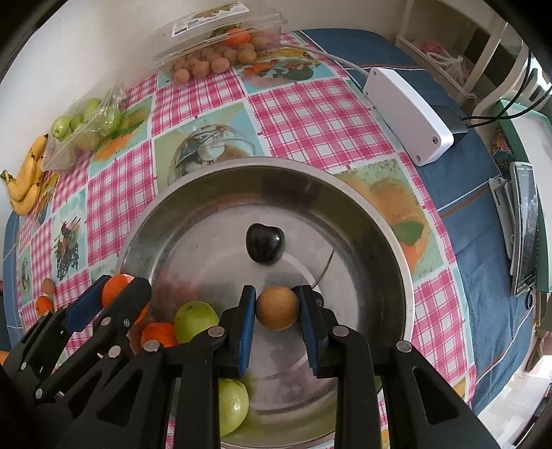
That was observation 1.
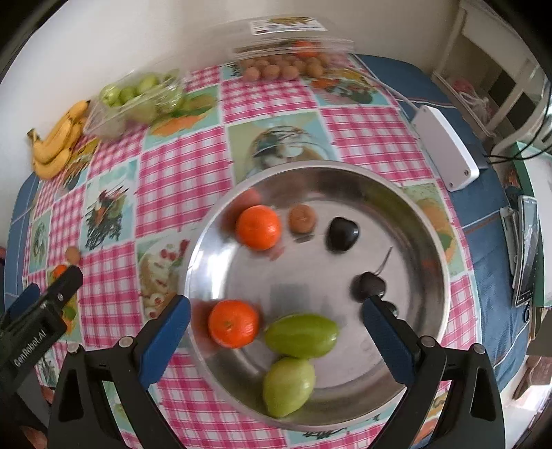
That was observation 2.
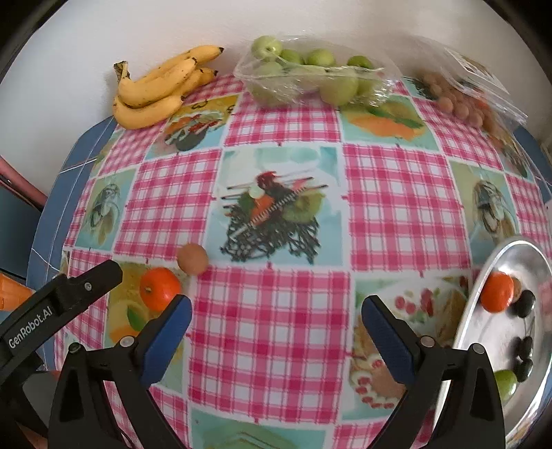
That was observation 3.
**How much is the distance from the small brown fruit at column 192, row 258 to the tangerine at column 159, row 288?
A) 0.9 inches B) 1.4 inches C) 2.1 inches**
B)

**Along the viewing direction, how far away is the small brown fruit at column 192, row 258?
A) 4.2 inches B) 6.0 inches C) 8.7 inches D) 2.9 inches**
B)

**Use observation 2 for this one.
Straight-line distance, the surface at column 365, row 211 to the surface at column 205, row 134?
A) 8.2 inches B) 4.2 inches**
A)

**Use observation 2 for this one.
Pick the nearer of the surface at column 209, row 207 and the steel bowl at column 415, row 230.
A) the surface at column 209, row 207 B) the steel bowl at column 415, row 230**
B)

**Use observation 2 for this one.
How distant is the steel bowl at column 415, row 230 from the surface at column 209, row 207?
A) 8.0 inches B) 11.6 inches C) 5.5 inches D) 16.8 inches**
A)

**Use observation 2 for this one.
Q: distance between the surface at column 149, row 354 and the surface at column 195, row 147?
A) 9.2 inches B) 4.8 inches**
A)

